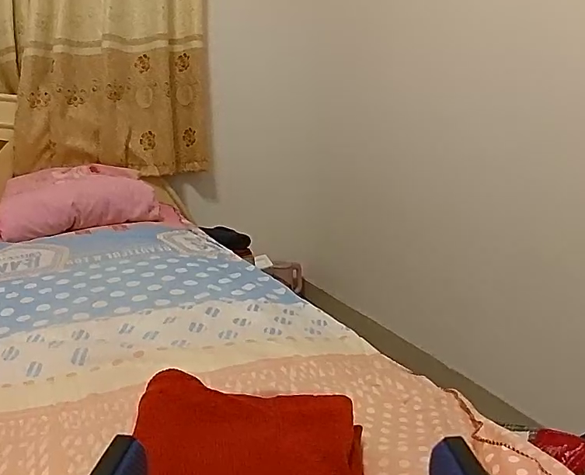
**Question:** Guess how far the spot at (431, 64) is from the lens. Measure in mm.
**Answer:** 1495 mm, roughly.

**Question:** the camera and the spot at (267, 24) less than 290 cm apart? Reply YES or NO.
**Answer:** YES

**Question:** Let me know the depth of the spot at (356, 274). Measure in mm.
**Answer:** Around 2030 mm.

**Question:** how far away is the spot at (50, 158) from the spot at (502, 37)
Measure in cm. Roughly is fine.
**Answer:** I'd say 168 cm.

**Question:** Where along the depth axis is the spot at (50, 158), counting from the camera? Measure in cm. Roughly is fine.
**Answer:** 175 cm or so.

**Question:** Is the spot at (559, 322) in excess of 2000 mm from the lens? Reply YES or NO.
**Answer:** NO

